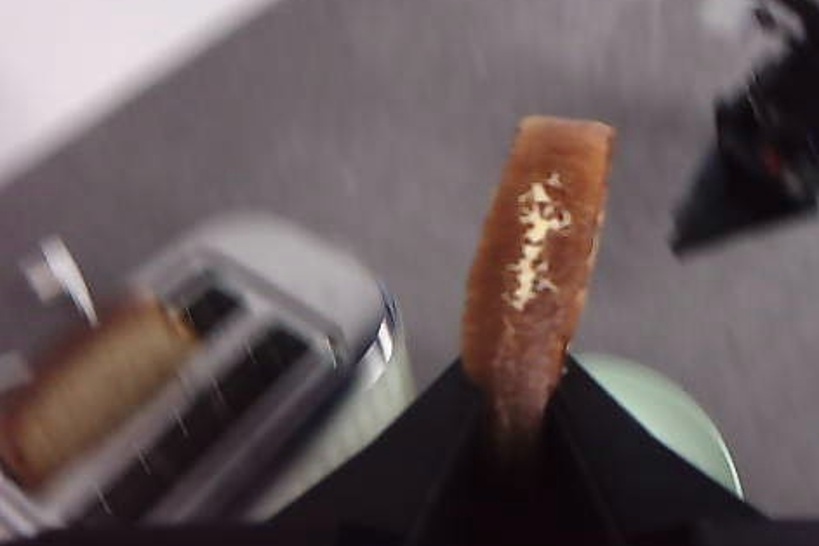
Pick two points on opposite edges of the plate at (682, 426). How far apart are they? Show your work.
True size: about 13.7 cm
Edge pixels: (610, 355), (741, 486)
Size in pixels = sqrt((741 - 610)^2 + (486 - 355)^2) = 185 px
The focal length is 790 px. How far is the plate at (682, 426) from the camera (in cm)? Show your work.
Depth = focal length * true size / size in pixels = 790 * 13.7 / 185 = 58.5 cm
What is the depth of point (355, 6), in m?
0.919
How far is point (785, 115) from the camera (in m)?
0.417
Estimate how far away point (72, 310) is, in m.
0.655
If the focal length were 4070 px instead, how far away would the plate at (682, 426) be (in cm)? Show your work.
Depth = focal length * true size / size in pixels = 4070 * 13.7 / 185 = 301.4 cm
